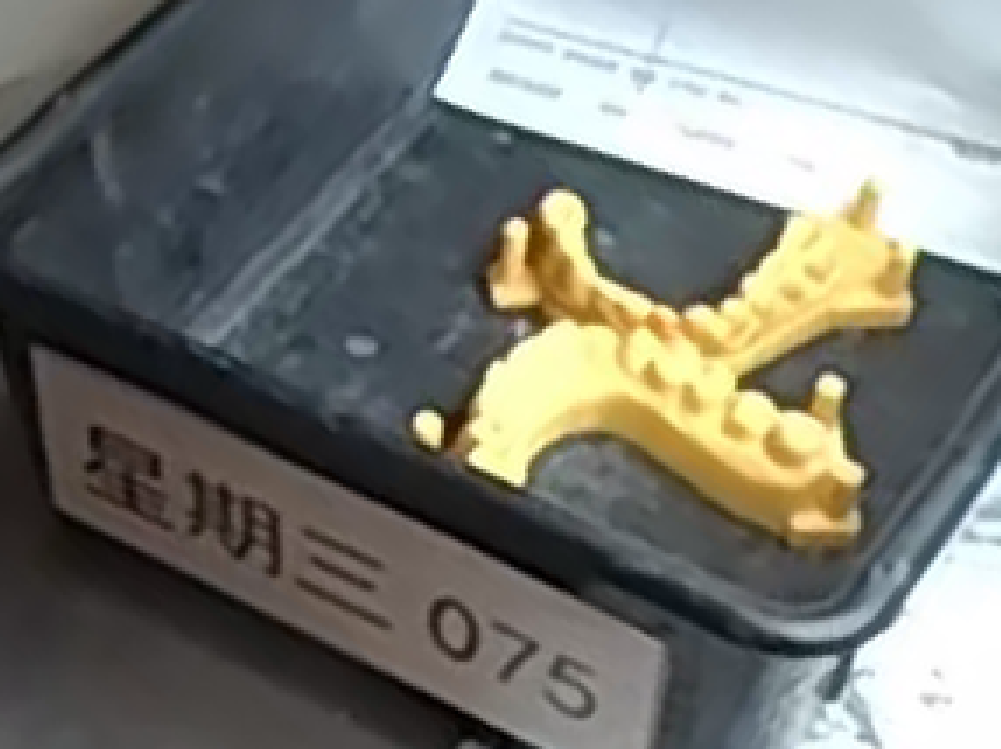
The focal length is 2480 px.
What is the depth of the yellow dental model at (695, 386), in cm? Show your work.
Edge pixels: (412, 417), (844, 414)
Real span ≈ 7.9 cm
Apparent span = √((844 − 412)² + (417 − 414)²) = 432 px
Depth = focal length × real span / apparent span = 2480 × 7.9 / 432 = 45.4 cm
